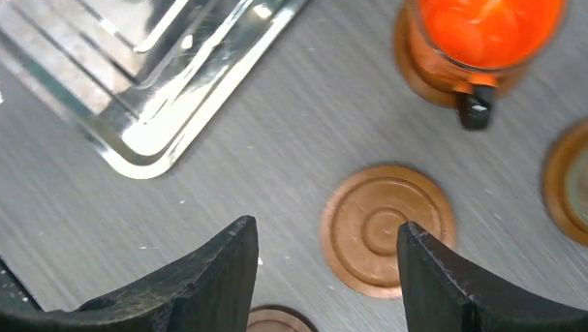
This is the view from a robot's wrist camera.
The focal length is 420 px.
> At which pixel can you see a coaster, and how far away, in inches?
(564, 167), 12 inches
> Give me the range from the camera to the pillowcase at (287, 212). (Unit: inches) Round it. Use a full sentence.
I don't see the pillowcase anywhere in the frame.
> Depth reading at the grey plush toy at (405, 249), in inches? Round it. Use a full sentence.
I can't answer that: there isn't a grey plush toy in the photo.
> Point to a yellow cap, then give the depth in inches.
I don't see any yellow cap in this image.
